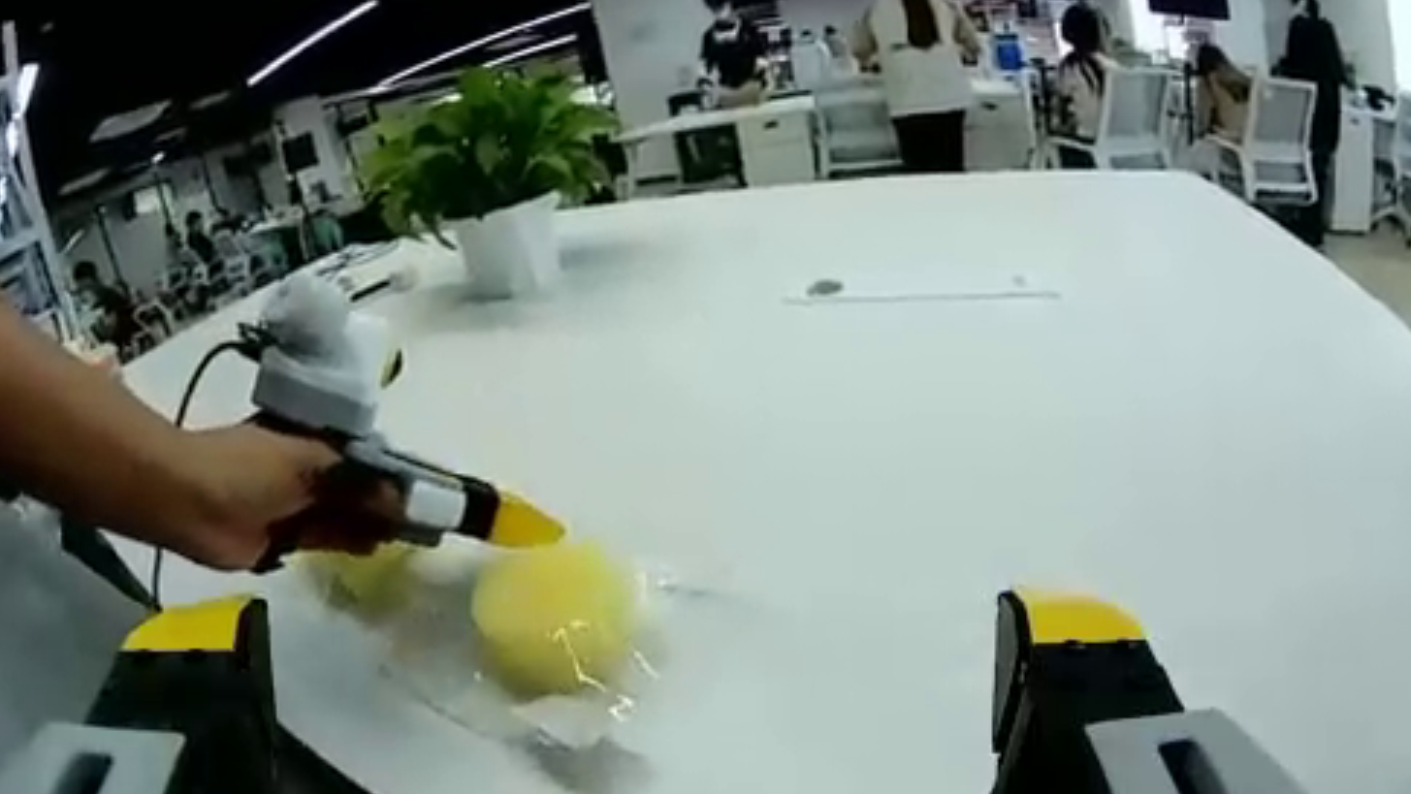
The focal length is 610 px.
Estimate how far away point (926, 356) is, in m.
0.461
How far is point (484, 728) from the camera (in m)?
0.239
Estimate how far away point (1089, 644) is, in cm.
6.8
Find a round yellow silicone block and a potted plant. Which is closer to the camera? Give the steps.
Round yellow silicone block: at (554, 609), depth: about 26.2 cm
Potted plant: at (484, 164), depth: about 73.6 cm
Depths: 26.2 < 73.6
Closer: round yellow silicone block
